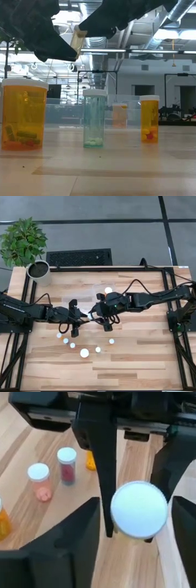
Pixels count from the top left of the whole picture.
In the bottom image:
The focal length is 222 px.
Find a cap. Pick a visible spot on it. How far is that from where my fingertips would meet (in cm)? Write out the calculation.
Where the fingertips would meet: at (128, 504), depth: about 10.9 cm
Cap: at (139, 508), depth: about 10.2 cm
Ahead = object depth - fingertip depth = 10.2 - 10.9 = -0.7 cm
Right of the fingertips: about 0.5 cm
Down from the fingertips: about 0.1 cm
Total distance = sqrt(ahead^2 + right^2 + down^2) = sqrt((-0.7)^2 + 0.5^2 + 0.1^2) = 0.9 cm
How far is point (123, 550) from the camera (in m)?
0.29
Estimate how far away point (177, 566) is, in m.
0.29
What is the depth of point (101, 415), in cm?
14.8
